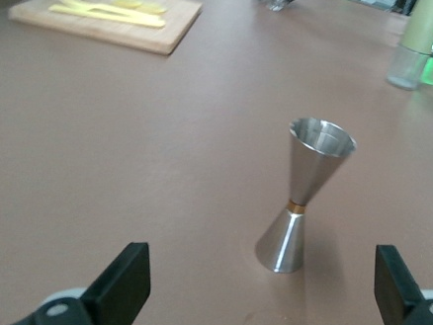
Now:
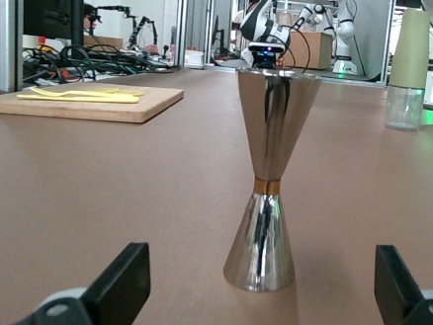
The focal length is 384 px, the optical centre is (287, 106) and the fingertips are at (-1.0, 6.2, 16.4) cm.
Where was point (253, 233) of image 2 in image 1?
[281, 234]
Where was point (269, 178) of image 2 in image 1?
[299, 203]
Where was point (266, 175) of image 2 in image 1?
[299, 202]
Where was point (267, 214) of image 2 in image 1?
[293, 225]
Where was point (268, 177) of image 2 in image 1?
[299, 202]
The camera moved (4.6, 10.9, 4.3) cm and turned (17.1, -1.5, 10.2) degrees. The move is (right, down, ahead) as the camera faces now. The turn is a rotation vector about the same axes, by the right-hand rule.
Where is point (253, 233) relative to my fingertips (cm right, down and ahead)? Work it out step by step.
Match in image 1: (281, 234)
Lens distortion: small
With the camera's turn undone = (281, 234) rotated by (-17.1, 1.5, -10.2) degrees = (329, 378)
Shift in y = 378 - 233 = 145 px
Pixels from centre = 378 - 106 = 272 px
Depth = (focal length * move down - pixels from centre * move ahead) / shift = (384 * 10.9 - 272 * 4.3) / 145 = (4185.6 - 1169.6) / 145 = 3016 / 145 = 20.8 cm
Right of the camera = (x - centre x) * depth / focal length = (253 - 287) * 20.8 / 384 = -1.8 cm
Down from the camera = (y - centre y) * depth / focal length = (233 - 106) * 20.8 / 384 = 6.9 cm
From the fingertips = (right, down, depth) - fingertips = (-1.8, 6.9, 20.8) - (-1.0, 6.2, 16.4) = (-0.8, 0.7, 4.4) cm
Between the fingers? no
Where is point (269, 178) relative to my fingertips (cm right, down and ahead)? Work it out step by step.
Match in image 1: (299, 203)
Lens distortion: small
With the camera's turn undone = (299, 203) rotated by (-17.1, 1.5, -10.2) degrees = (342, 334)
Shift in y = 334 - 178 = 156 px
Pixels from centre = 334 - 106 = 228 px
Depth = (focal length * move down - pixels from centre * move ahead) / shift = (384 * 10.9 - 228 * 4.3) / 156 = (4185.6 - 980.4) / 156 = 3205.2 / 156 = 20.5 cm
Right of the camera = (x - centre x) * depth / focal length = (269 - 287) * 20.5 / 384 = -1.0 cm
Down from the camera = (y - centre y) * depth / focal length = (178 - 106) * 20.5 / 384 = 3.8 cm
From the fingertips = (right, down, depth) - fingertips = (-1.0, 3.8, 20.5) - (-1.0, 6.2, 16.4) = (0.0, -2.4, 4.1) cm
Between the fingers? no
